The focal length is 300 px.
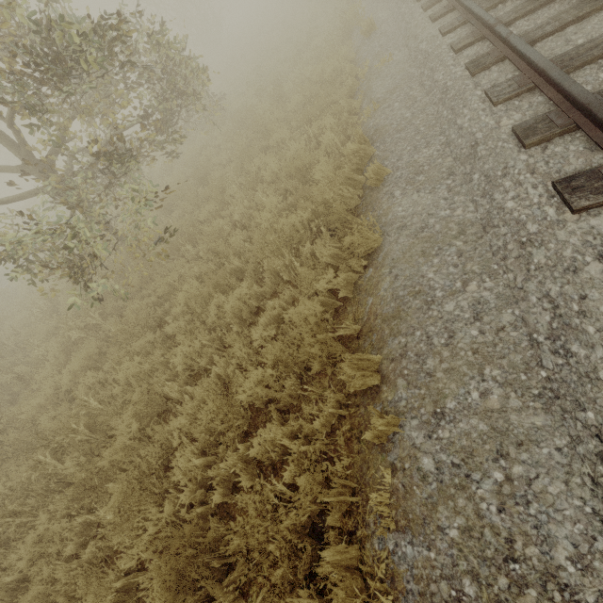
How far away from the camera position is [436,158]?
3.85 meters

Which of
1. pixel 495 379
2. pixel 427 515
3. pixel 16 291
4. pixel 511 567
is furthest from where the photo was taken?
pixel 16 291

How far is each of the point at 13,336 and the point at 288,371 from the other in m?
9.95

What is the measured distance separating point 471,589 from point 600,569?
62 cm

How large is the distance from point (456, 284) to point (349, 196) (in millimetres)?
2463

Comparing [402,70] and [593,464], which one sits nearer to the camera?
[593,464]

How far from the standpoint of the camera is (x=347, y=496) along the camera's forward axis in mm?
2635

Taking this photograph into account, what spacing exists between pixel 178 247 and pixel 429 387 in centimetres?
631

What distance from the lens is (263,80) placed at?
509 inches

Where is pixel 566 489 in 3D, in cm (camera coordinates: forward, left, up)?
(167, -147, -104)

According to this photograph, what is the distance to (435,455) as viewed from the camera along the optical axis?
2.08m

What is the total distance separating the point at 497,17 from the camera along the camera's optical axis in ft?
15.5

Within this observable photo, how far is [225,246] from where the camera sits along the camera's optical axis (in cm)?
567

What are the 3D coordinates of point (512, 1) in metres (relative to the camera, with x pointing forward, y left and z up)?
(4.95, -3.45, 4.92)

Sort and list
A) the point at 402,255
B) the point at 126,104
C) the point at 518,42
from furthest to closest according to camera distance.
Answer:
1. the point at 126,104
2. the point at 518,42
3. the point at 402,255

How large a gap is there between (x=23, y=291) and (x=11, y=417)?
29.9 ft

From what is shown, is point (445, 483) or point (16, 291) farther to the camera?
point (16, 291)

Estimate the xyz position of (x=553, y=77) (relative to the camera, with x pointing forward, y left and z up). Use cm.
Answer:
(305, -255, 226)

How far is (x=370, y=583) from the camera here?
194cm

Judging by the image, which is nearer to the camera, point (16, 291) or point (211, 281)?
point (211, 281)

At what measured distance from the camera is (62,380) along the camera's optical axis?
17.9 ft

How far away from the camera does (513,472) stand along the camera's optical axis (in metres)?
1.81

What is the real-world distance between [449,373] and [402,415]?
0.49m
